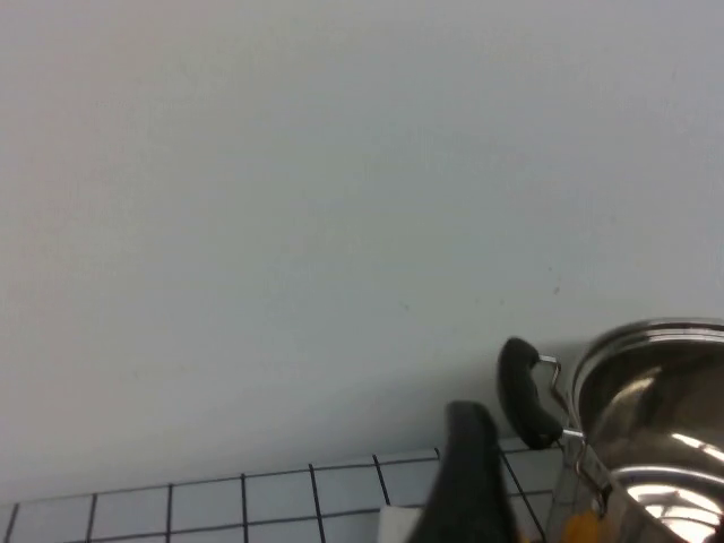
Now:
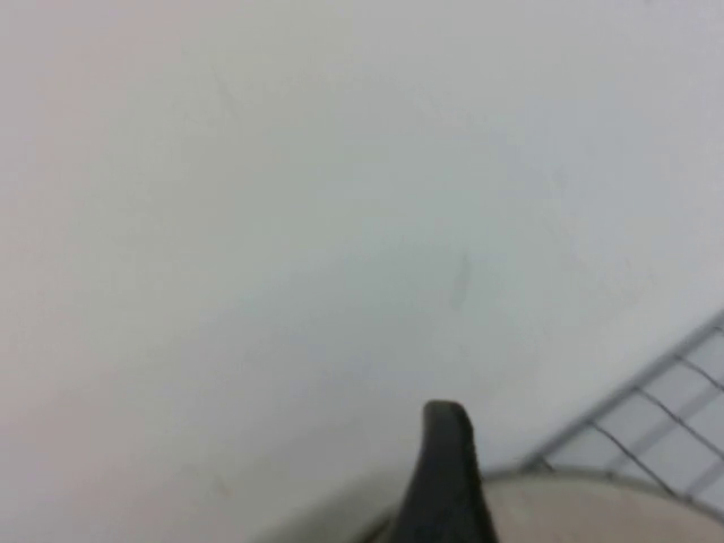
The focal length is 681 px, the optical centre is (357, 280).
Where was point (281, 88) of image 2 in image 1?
[700, 77]
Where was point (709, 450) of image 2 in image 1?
out of view
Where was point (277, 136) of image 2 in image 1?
[687, 103]
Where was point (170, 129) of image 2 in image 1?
[637, 82]
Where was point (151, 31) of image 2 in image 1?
[651, 29]
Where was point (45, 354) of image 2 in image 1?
[528, 184]
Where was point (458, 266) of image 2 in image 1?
out of view
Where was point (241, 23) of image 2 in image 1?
[694, 36]
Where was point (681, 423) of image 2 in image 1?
out of view
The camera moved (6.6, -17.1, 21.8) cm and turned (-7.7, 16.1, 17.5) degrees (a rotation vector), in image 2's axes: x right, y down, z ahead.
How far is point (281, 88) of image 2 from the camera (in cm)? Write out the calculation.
Same point in image 1: (700, 77)
Lens distortion: small
Corrected for the turn = (700, 77) rotated by (7.7, -16.1, -17.5) degrees = (414, -70)
Parallax in y = -70 - 88 = -158 px
Pixels from centre = -70 - 280 = -350 px
Depth = (focal length × move down - pixels from centre × move ahead) / parallax = (681 × (-17.1) - (-350) × 21.8) / (-158) = (-11645.1 - (-7630)) / (-158) = -4015.1 / (-158) = 25.4 cm
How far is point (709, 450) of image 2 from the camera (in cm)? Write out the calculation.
Same point in image 1: out of view, so can't triangulate
Estimated depth ≈ 47.3 cm
